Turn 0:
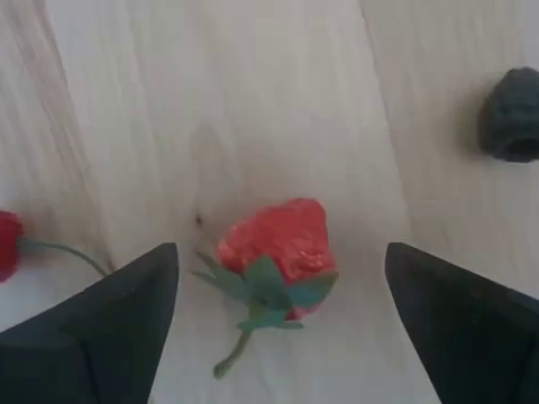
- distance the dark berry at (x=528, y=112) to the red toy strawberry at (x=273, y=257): 8 cm
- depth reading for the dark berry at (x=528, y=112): 10 cm
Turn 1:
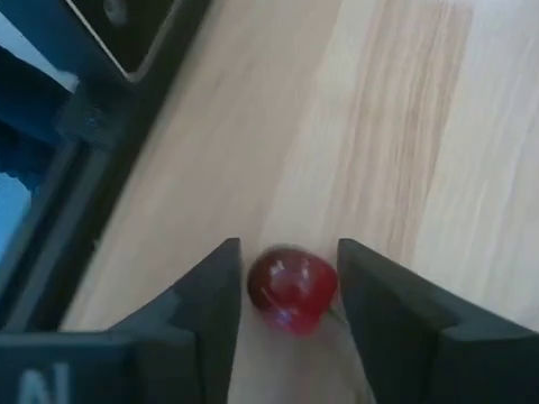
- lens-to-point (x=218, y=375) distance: 9 cm
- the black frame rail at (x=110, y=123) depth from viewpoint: 12 cm
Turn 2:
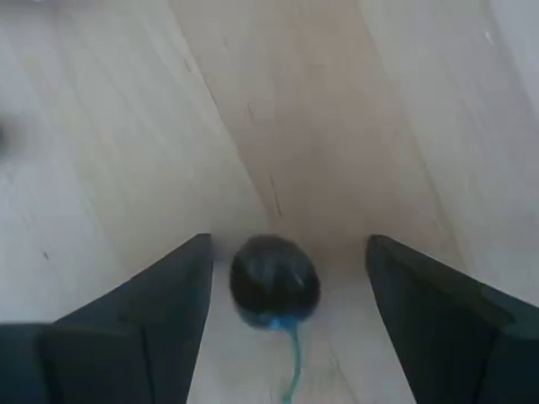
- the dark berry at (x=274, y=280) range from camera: 10 cm
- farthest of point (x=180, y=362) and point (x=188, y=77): Point (x=188, y=77)
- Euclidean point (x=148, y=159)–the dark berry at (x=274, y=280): 5 cm
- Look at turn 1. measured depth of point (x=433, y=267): 11 cm
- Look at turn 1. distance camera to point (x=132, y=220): 12 cm
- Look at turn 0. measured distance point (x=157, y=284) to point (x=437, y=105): 10 cm
